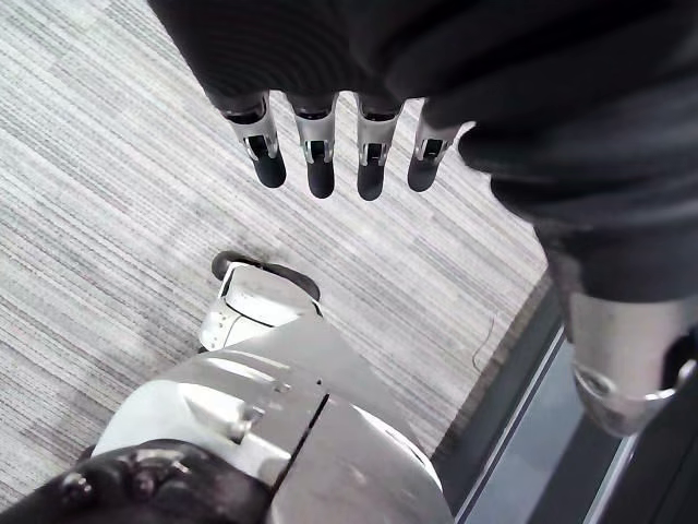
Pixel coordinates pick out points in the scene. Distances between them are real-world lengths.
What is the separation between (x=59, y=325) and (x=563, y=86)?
679 mm

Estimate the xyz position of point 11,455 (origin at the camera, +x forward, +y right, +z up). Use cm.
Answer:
(48.3, -51.7, -27.4)

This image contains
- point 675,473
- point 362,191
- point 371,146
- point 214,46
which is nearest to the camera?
point 214,46

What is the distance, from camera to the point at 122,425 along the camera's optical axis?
13.3 centimetres

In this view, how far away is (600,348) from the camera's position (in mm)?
80

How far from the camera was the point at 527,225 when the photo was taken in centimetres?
68.1

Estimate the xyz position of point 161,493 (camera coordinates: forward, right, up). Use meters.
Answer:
(0.099, -0.059, -0.066)

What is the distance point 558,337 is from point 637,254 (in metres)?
0.56

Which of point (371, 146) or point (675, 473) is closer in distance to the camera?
point (371, 146)

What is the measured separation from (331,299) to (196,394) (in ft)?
1.52

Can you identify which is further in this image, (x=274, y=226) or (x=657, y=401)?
(x=274, y=226)

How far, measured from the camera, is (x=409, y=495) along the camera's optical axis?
14.0 centimetres

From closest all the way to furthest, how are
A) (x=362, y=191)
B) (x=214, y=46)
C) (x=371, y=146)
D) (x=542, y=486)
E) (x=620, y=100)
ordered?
(x=620, y=100) → (x=214, y=46) → (x=371, y=146) → (x=362, y=191) → (x=542, y=486)

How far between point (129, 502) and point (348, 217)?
539mm

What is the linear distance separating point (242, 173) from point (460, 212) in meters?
0.41

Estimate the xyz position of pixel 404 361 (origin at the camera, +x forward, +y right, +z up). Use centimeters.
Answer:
(61.5, 8.5, -16.7)

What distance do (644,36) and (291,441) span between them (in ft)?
0.47

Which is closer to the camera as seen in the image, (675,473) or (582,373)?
(582,373)

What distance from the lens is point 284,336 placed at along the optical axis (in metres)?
0.22

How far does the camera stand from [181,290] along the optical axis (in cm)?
54.5

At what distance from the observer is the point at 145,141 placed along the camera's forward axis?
0.54m

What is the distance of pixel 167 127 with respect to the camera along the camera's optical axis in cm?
54.8

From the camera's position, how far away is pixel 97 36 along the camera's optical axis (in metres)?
0.53
